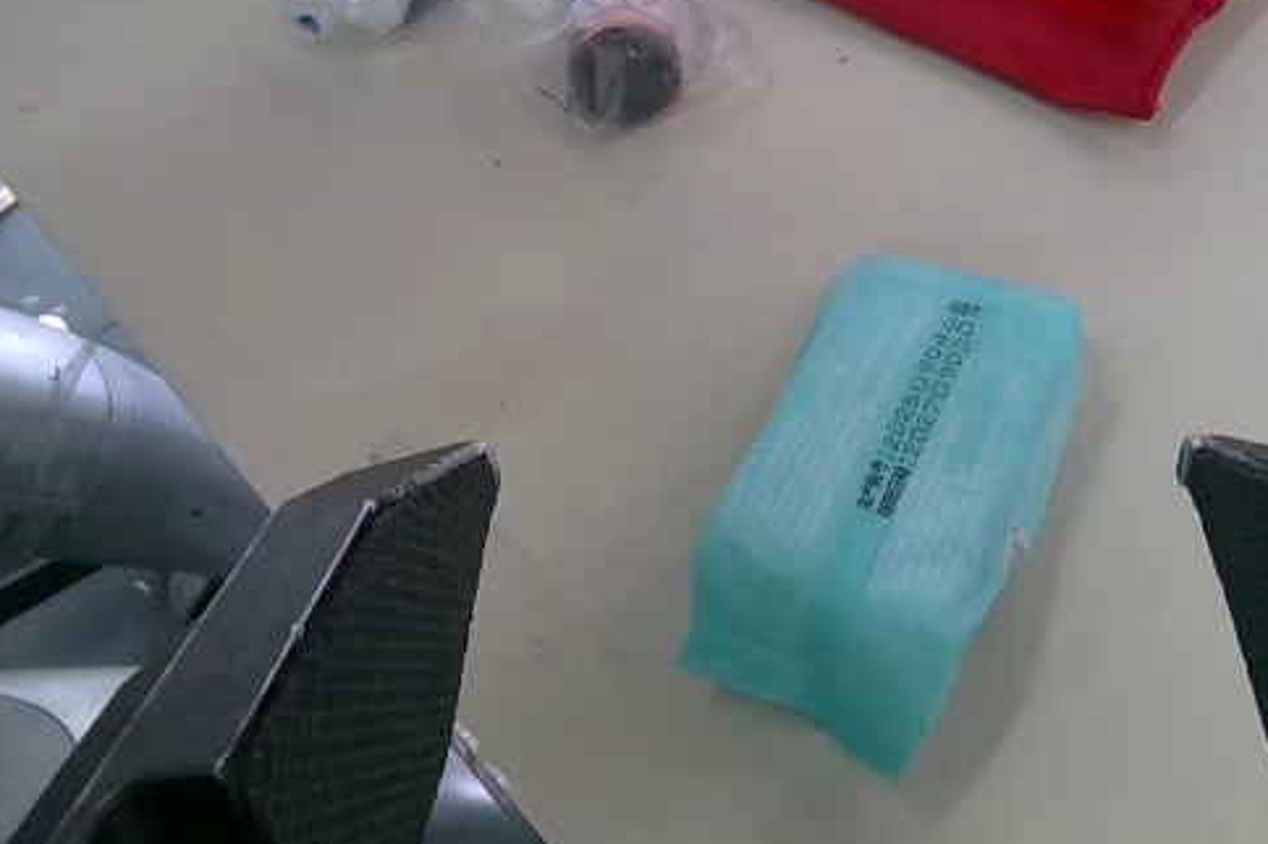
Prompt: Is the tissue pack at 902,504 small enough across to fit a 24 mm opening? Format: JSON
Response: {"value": false}

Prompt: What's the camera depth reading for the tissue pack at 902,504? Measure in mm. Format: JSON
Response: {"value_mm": 159}

